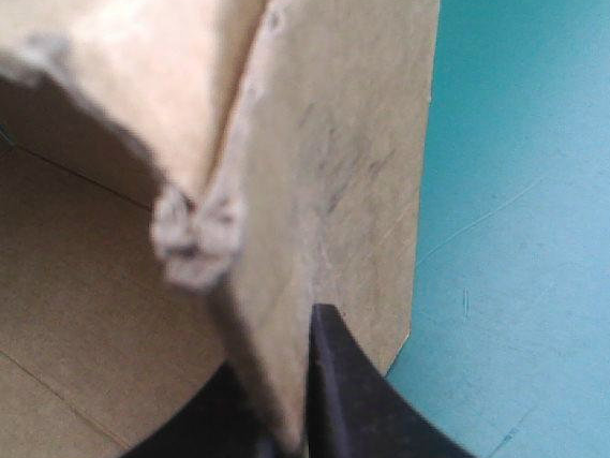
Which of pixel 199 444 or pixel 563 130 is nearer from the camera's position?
pixel 199 444

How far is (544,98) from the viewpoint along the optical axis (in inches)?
11.04

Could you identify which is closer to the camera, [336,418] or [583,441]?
[336,418]

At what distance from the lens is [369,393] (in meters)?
0.084

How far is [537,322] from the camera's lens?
8.87 inches

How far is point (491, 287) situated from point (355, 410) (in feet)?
0.572

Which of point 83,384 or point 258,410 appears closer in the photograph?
point 258,410

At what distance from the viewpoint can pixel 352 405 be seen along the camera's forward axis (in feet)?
0.263

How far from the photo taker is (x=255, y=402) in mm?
80

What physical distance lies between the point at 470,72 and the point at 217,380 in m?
0.264

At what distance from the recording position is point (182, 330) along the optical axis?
21.5 centimetres

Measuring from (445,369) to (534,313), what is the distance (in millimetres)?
44

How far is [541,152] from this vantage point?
0.867ft

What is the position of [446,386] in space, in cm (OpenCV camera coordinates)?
(5.7, 6.3, 22.1)

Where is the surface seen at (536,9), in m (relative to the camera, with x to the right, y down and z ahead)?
(0.136, -0.130, 0.313)

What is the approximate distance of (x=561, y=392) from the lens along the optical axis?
0.691ft

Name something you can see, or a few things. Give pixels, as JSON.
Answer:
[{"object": "box", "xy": [348, 162]}]

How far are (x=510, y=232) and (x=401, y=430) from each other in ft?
0.633
